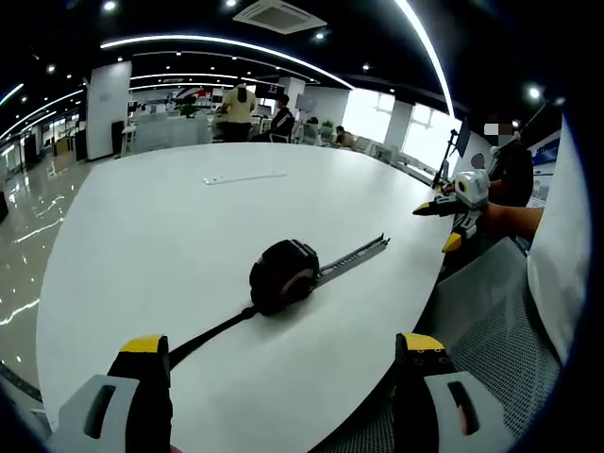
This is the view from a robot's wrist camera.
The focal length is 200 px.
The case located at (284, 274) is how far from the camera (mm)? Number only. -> 210
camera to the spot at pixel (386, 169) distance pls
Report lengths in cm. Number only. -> 131.5
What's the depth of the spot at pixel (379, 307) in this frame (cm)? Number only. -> 27.6
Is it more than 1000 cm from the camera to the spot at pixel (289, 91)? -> nope
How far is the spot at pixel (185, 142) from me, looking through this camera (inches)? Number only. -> 37.2
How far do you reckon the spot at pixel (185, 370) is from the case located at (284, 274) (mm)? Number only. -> 154
